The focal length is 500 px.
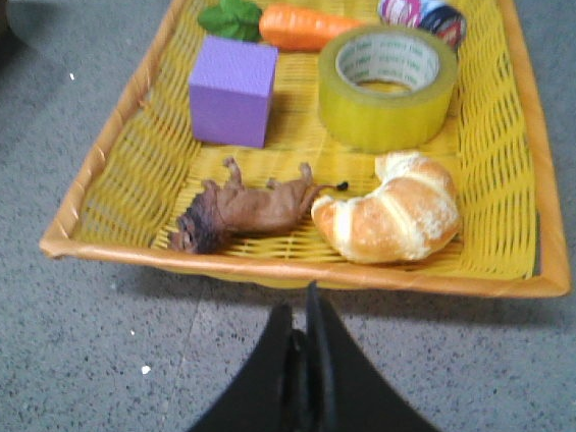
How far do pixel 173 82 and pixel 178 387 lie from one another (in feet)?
0.810

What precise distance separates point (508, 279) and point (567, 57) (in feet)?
1.051

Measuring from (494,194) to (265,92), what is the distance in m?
0.176

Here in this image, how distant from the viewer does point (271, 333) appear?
97 mm

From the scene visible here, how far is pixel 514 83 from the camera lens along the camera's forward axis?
1.196 ft

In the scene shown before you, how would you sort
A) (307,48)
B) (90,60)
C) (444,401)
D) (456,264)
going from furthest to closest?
(90,60) → (307,48) → (456,264) → (444,401)

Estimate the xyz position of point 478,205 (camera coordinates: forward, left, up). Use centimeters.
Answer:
(34.6, -13.1, 0.7)

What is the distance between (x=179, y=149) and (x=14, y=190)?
0.138 m

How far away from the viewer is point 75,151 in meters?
0.434

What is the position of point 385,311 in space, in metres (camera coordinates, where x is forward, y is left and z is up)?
(0.325, -0.063, -0.061)

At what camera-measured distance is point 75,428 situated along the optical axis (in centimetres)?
29.2

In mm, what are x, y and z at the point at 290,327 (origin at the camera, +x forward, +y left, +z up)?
(99, 0, -22)

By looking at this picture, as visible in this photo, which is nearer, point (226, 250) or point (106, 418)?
point (106, 418)

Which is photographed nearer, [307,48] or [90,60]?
[307,48]

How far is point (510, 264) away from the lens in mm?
294

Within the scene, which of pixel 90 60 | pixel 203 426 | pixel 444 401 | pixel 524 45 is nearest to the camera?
pixel 203 426

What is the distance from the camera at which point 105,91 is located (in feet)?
1.585

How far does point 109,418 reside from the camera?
0.294 meters

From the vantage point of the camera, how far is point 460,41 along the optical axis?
457 mm

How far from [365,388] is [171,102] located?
1.219 ft

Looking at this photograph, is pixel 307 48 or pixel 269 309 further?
pixel 307 48

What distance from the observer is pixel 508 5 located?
0.416m

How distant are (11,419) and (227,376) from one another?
0.411ft
